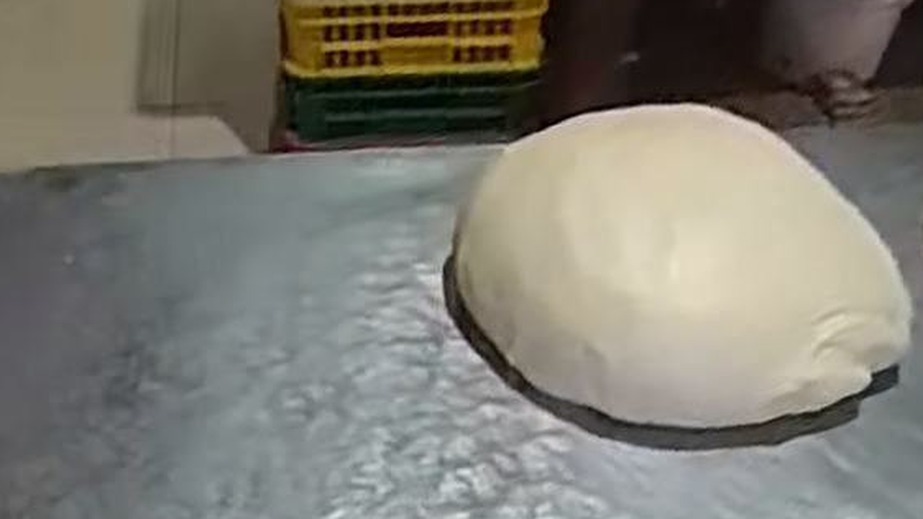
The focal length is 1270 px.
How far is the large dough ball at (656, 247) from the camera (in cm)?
74.5
